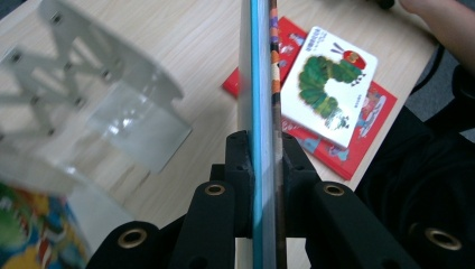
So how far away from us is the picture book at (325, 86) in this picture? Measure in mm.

I'd say 386 millimetres.

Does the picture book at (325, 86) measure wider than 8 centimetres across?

yes

